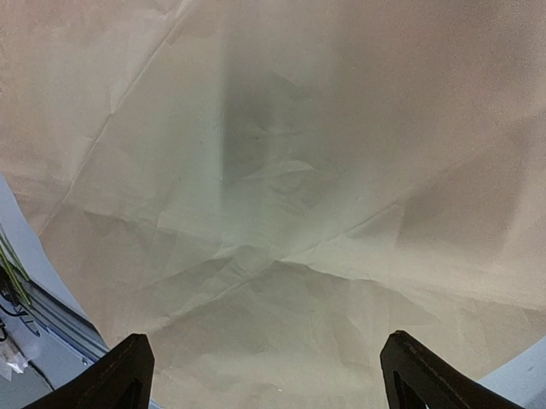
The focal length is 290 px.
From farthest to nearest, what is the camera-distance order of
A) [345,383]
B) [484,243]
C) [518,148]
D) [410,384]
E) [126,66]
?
[345,383] > [126,66] > [484,243] > [518,148] > [410,384]

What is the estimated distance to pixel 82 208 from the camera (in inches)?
8.00

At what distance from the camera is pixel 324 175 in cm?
13.5

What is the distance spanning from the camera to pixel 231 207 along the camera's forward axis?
158 mm

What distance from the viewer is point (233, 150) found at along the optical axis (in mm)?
145

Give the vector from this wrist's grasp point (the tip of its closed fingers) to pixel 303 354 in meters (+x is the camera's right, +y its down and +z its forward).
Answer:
(0.023, 0.053, 0.092)

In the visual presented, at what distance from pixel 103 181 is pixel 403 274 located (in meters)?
0.20

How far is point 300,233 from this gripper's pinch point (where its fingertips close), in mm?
69

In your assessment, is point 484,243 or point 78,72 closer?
point 484,243

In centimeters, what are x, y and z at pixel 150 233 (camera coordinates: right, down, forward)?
(-7.8, 1.9, 18.6)

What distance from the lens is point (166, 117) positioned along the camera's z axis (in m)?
0.15

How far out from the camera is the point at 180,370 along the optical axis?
0.687ft

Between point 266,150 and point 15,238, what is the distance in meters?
0.37

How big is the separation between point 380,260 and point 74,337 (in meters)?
0.38

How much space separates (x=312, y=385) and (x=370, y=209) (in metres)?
0.14

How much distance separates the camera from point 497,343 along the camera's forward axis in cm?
13.7

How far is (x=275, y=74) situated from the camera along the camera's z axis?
0.12 meters

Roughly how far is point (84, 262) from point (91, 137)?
0.13m

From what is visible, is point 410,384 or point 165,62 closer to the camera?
point 410,384

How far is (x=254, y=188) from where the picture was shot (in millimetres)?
149

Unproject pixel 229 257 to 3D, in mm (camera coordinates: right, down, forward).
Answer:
(-22, 31, 172)

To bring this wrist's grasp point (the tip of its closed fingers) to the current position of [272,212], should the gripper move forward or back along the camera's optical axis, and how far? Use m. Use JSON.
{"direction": "forward", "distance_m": 0.057}

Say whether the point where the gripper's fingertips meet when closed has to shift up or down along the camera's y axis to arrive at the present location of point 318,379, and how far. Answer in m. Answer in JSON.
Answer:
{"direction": "down", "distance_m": 0.073}

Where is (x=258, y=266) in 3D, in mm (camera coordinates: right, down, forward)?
(-5, 35, 168)

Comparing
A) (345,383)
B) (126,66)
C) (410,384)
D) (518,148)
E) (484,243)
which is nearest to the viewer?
(410,384)

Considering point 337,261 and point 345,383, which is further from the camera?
point 345,383

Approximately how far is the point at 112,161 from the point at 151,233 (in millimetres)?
55
